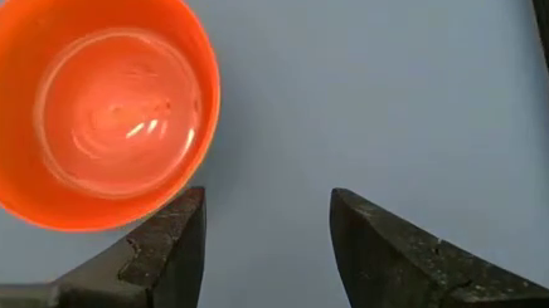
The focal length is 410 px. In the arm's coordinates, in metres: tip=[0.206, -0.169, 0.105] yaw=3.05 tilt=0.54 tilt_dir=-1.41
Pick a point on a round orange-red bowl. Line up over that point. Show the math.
Round orange-red bowl: at (88, 88)
Spot straight below the gripper: (283, 205)
Offset right in the picture ≈ -0.098 m
Offset up in the picture ≈ 0.060 m
Picture right, in the arm's axes = (cos(yaw), sin(yaw)) = (cos(3.05), sin(3.05)) = (-0.996, 0.091)
Picture up, in the arm's axes = (-sin(yaw), cos(yaw)) = (-0.091, -0.996)
Move = offset right × picture right + offset up × picture up = -0.098 × (-0.996, 0.091) + 0.060 × (-0.091, -0.996) = (0.092, -0.069) m
Goal = tip + move = (0.206, -0.169) + (0.092, -0.069) = (0.298, -0.238) m
Distance to move = √(0.092² + (-0.069)²) = 0.115 m
Lined up before moving (within 0.02 m)? 0.115 ≥ 0.02, so no
